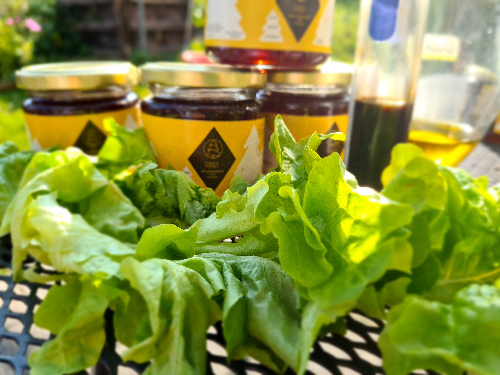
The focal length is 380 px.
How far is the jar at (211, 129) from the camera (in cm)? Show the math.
Edges: (218, 64), (219, 196)
True size: about 9.2 cm
Apparent size = sqrt((219 - 218)^2 + (196 - 64)^2) = 132 px
Distance from the camera = focal length * true size / apparent size = 380 * 9.2 / 132 = 26.5 cm
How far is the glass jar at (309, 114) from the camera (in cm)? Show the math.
Edges: (351, 66), (264, 172)
True size: about 12.1 cm
Apparent size = sqrt((351 - 264)^2 + (172 - 66)^2) = 137 px
Distance from the camera = focal length * true size / apparent size = 380 * 12.1 / 137 = 33.6 cm
